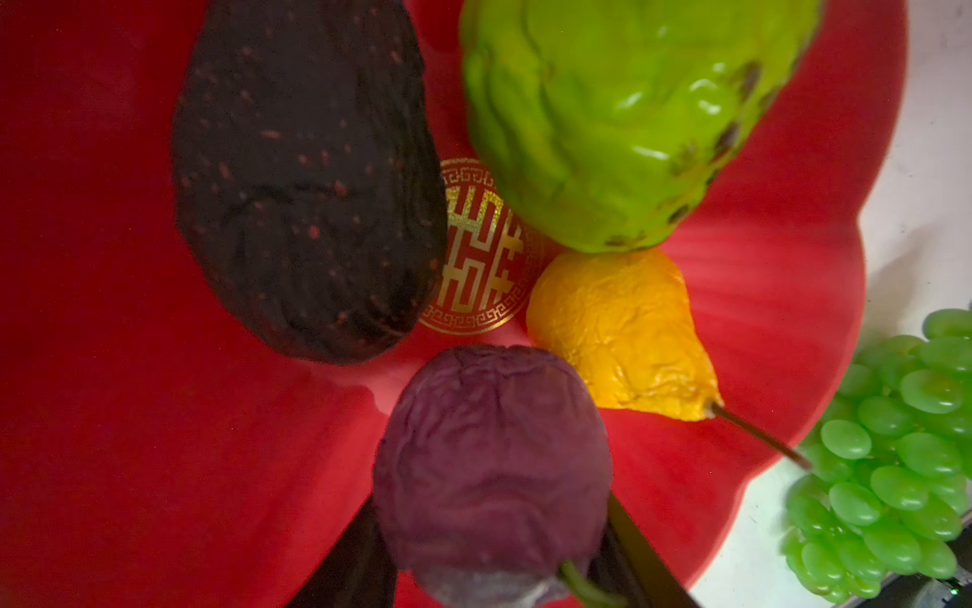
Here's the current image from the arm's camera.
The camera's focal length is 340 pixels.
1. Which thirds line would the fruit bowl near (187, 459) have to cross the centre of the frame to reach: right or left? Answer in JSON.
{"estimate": "right"}
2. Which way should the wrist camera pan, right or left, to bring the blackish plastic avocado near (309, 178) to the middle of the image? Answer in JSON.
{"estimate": "left"}
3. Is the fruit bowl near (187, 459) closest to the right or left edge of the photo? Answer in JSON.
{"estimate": "left"}
